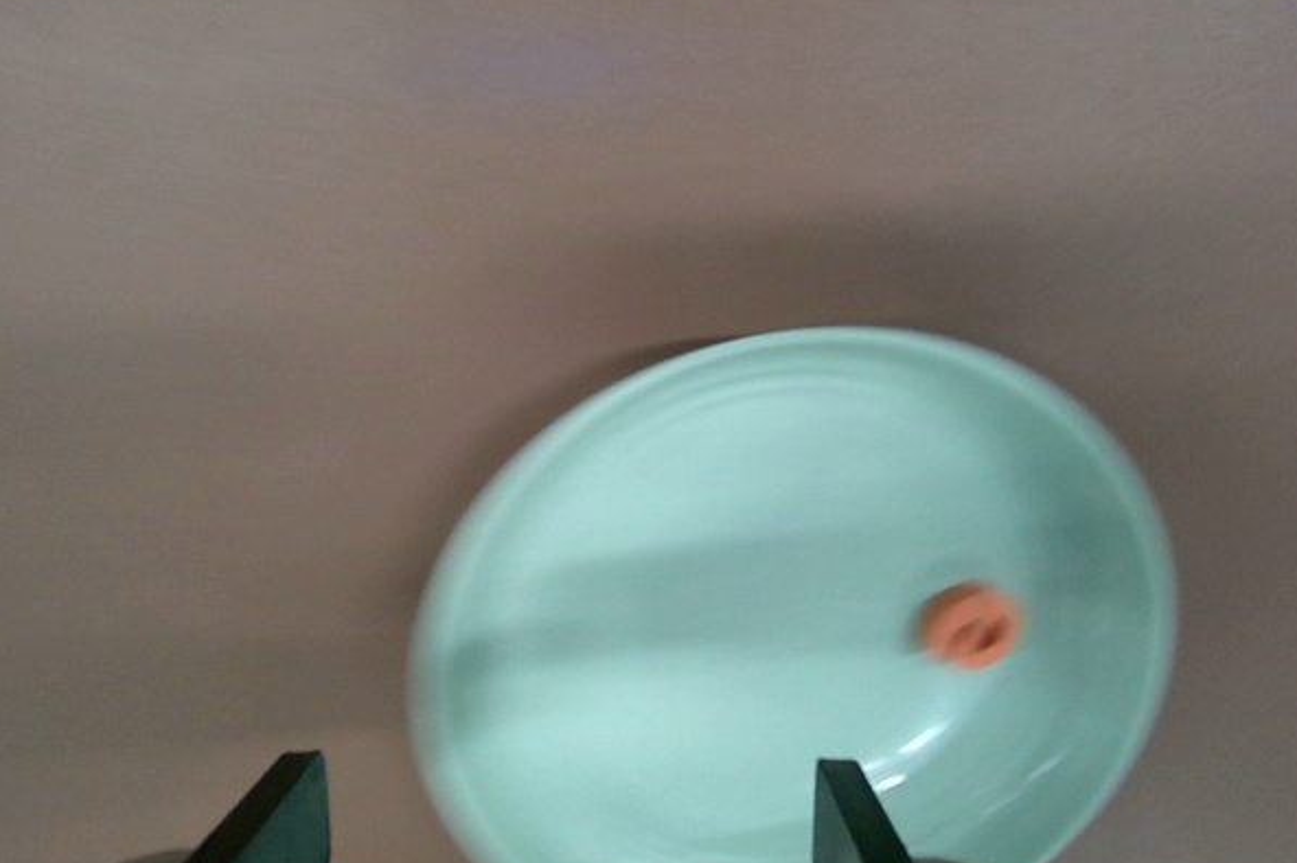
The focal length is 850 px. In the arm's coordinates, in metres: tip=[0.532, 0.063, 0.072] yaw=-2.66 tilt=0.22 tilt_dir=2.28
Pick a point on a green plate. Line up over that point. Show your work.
Green plate: pixel (669, 610)
Where the gripper would land: (578, 604)
Error right in the image: about 0.025 m
Error up in the image: about -0.004 m
Image right, in the arm's axes = (cos(yaw), sin(yaw)) = (cos(-2.66), sin(-2.66)) = (-0.886, -0.463)
Image up, in the arm's axes = (-sin(yaw), cos(yaw)) = (0.463, -0.886)
Move = error right * image right + error up * image up = 0.025 * (-0.886, -0.463) + (-0.004) * (0.463, -0.886) = (-0.024, -0.008) m
Goal = tip + move = (0.532, 0.063) + (-0.024, -0.008) = (0.508, 0.055) m
Length of the move = sqrt((-0.024)^2 + (-0.008)^2) = 0.025 m
Lined up already (within 0.02 m)? 0.025 >= 0.02, so no
